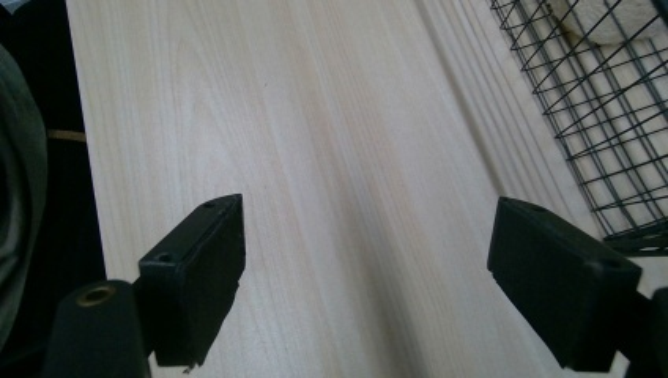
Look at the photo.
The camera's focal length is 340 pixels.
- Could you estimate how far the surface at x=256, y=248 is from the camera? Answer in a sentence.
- I'd say 177 millimeters.
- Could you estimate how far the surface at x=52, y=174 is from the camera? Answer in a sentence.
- I'd say 293 millimeters.
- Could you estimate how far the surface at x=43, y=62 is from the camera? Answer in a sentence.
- I'd say 318 millimeters.
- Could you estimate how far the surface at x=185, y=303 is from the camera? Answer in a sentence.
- I'd say 65 millimeters.
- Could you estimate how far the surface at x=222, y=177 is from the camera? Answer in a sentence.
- I'd say 186 millimeters.
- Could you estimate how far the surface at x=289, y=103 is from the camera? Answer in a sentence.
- I'd say 192 millimeters.
